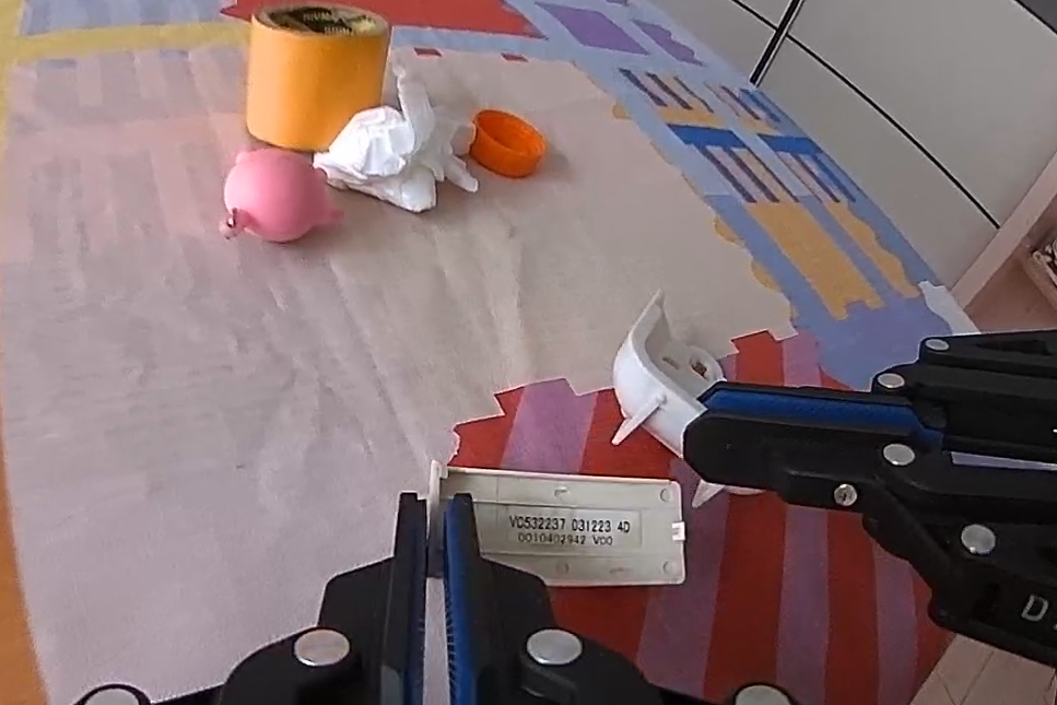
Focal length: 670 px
[request] Which lies at a shorter distance from the camera: the orange lid @ (506,142) or the pink ball @ (276,196)? Tell me briefly.
[reply] It looks like the pink ball is nearer.
[request] Quick check: the pink ball @ (276,196) wider than 2.9 inches? Answer yes or no.
[reply] No.
